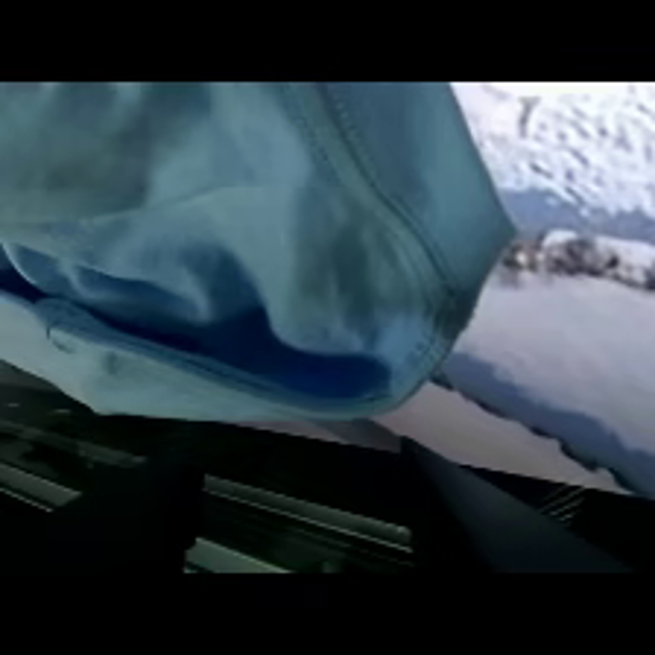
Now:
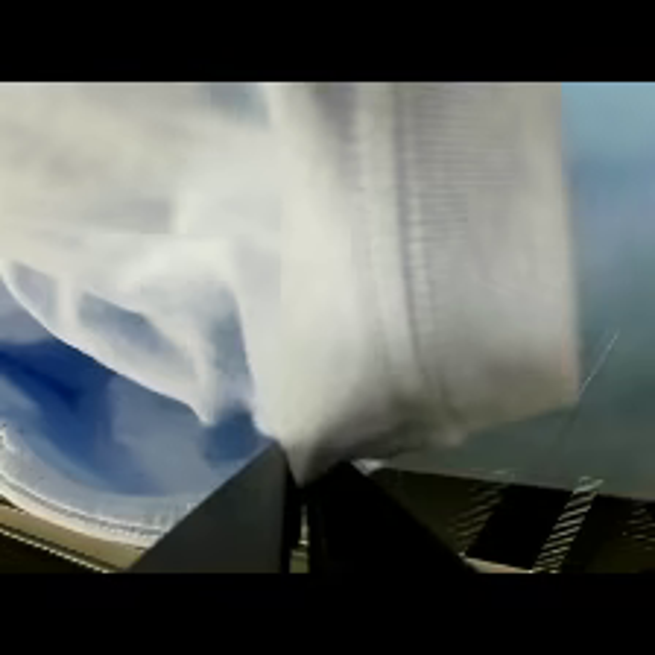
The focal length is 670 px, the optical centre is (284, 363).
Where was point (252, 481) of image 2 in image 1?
on the gripper
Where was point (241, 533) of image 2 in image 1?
on the gripper
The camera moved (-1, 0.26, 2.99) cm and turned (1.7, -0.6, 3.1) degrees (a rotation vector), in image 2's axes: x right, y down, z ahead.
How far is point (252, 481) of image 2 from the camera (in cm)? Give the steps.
In image 1: it moves with the camera, so can't triangulate
Depth by eye ≈ 13.3 cm
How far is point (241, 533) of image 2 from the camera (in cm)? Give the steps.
In image 1: it moves with the camera, so can't triangulate
Depth by eye ≈ 11.1 cm
